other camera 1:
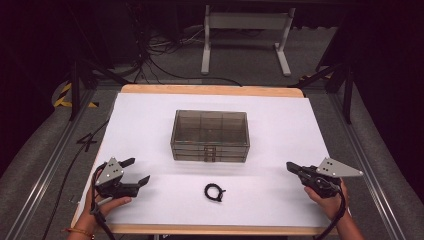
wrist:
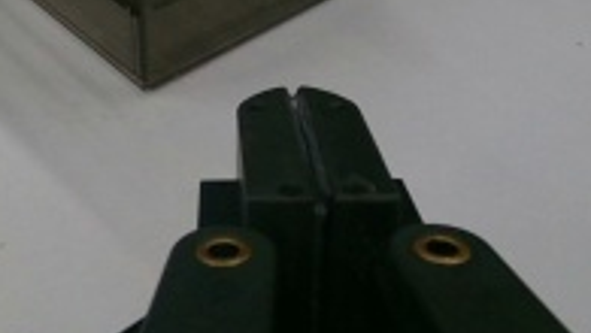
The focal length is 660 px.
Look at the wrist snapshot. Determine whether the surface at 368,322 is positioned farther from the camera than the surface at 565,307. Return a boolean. False
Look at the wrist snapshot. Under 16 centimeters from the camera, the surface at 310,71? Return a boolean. False
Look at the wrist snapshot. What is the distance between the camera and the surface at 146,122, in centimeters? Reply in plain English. It's about 22.8 centimeters away.
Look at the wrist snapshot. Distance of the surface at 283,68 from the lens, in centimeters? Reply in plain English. The surface at 283,68 sits about 25.7 centimeters away.
